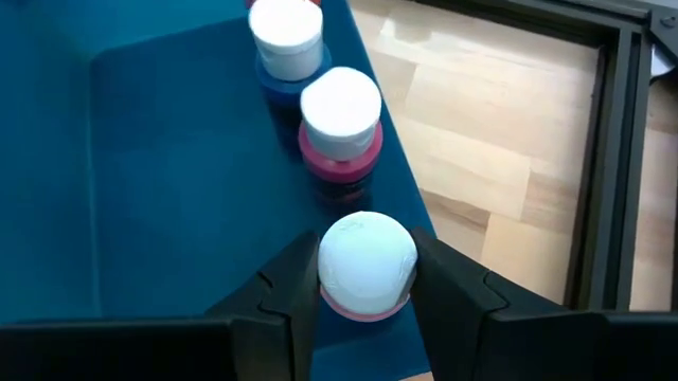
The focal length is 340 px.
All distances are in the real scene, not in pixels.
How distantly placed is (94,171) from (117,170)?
0.047 ft

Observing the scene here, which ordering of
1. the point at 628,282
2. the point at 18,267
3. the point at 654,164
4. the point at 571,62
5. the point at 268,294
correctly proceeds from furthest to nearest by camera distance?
the point at 571,62 → the point at 654,164 → the point at 628,282 → the point at 18,267 → the point at 268,294

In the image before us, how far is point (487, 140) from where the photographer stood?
0.717 ft

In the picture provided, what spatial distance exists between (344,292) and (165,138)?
188 mm

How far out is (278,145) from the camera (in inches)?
8.69

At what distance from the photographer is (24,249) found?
16.0cm

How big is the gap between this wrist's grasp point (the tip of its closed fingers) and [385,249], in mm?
17

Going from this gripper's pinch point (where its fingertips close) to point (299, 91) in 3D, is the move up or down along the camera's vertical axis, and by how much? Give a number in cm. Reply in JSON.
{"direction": "up", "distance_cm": 5.9}

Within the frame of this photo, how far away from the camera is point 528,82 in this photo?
0.755ft

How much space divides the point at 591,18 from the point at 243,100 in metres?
0.24

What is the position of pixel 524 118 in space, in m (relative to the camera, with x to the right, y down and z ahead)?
(0.122, -0.045, 0.222)

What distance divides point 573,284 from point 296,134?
172 mm

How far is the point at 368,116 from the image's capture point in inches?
4.38

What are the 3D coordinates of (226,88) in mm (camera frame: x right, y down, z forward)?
(-76, -68, 236)

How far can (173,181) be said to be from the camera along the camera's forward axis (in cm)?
21.6

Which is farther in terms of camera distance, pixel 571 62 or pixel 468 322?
pixel 571 62

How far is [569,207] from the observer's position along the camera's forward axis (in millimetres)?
203

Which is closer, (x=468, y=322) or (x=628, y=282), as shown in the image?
(x=468, y=322)

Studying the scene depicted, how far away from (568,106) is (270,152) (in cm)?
19.6

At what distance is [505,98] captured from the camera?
22.7cm

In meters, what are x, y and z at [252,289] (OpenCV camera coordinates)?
(-0.016, 0.020, 0.067)

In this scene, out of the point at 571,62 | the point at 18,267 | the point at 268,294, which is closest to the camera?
the point at 268,294

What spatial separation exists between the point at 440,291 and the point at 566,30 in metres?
0.24

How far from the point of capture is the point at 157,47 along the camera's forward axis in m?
0.25

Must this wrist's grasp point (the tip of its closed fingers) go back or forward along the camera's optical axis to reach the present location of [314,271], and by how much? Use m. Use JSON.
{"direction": "back", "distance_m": 0.024}

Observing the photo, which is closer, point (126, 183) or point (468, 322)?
point (468, 322)

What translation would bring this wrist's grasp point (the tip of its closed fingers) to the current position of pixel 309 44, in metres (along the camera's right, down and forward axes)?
(-0.020, -0.071, 0.017)
